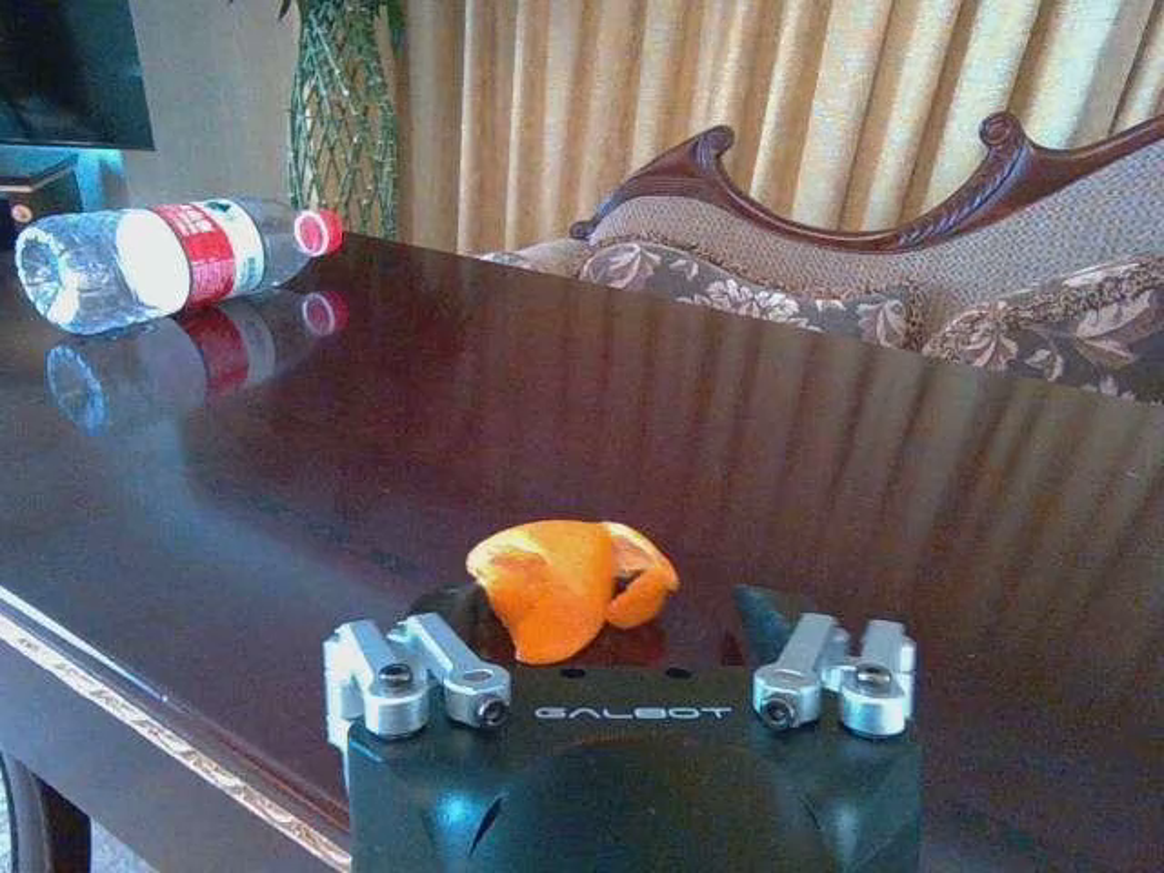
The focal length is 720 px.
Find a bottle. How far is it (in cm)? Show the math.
Position in the image: (173, 259)
Endpoints: (174, 204), (184, 307)
Size in pixels = sqrt((184 - 174)^2 + (307 - 204)^2) = 103 px
Actual size ≈ 5.9 cm
Depth = focal length * actual size / size in pixels = 720 * 5.9 / 103 = 41.2 cm
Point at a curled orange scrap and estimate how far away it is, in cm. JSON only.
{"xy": [568, 582], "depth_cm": 20.7}
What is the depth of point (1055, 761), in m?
0.189
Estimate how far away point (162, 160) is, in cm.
231.9
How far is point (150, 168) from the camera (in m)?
2.294
